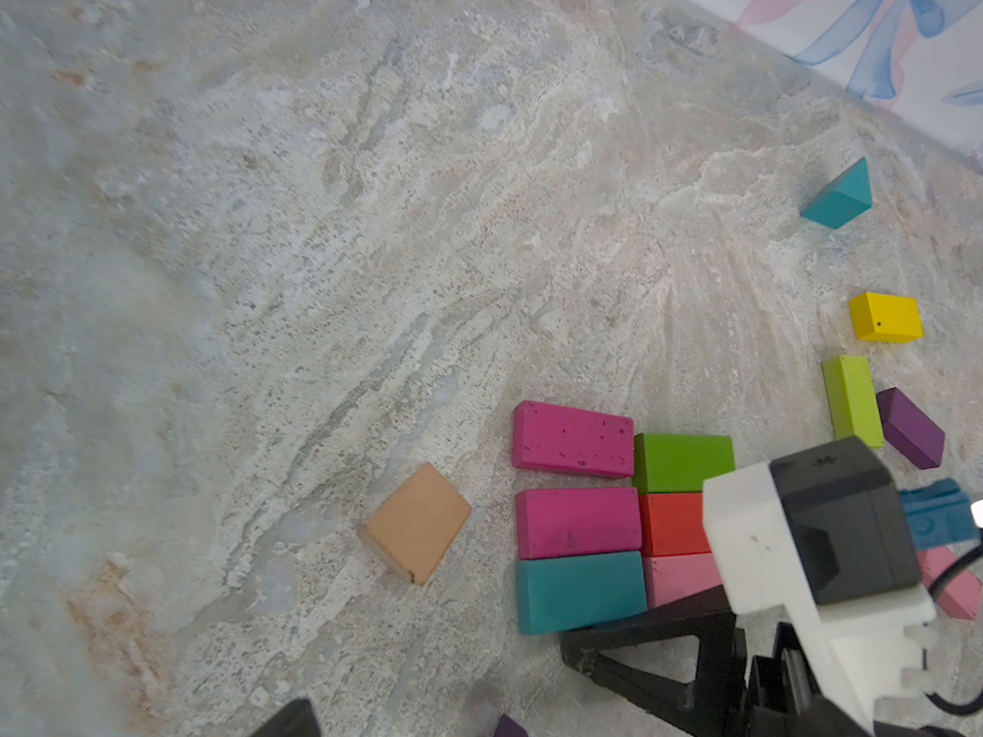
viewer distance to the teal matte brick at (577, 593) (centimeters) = 23
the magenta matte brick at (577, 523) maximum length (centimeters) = 6
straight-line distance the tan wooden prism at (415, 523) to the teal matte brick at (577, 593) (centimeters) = 8
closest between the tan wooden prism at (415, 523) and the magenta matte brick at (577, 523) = tan wooden prism
